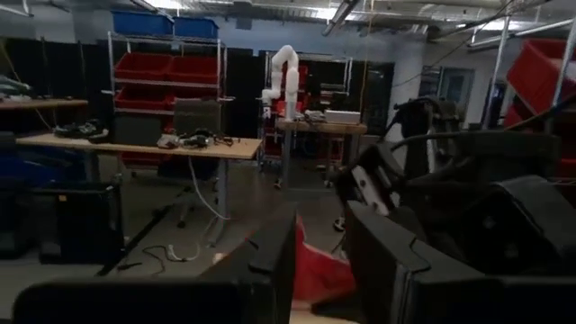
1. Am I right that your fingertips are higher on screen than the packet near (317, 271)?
Yes.
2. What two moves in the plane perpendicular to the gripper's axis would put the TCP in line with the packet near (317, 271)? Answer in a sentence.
Move the gripper 0.003 meters to the right and 0.039 meters down.
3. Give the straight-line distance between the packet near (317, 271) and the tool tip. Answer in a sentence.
The packet near (317, 271) is located 0.042 meters from the end effector's fingertips.
